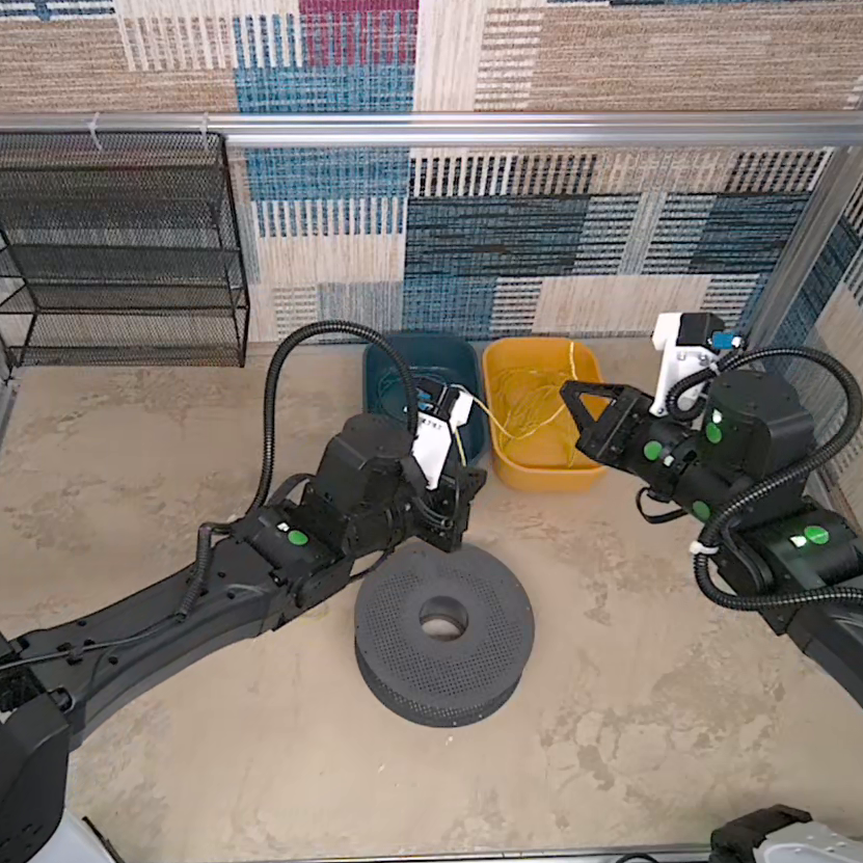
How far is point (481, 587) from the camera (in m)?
0.896
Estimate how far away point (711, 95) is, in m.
0.977
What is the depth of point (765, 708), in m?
0.880
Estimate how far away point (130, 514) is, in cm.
104.8
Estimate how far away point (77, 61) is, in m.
0.919
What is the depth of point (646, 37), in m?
0.916
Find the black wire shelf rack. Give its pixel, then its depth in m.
(77, 247), 1.122 m
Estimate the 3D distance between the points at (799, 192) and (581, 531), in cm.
56.5
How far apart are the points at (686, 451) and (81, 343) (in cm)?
94.0
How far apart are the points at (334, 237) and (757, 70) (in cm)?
56.8
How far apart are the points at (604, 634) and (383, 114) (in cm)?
69.1
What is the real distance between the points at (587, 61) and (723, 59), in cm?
16.3
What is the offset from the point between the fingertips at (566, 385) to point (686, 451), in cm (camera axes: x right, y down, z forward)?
6.4, 5.8, -11.6
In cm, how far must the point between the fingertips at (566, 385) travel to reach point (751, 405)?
21.3
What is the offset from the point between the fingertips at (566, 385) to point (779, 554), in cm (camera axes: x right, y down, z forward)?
8.3, 12.3, -21.8
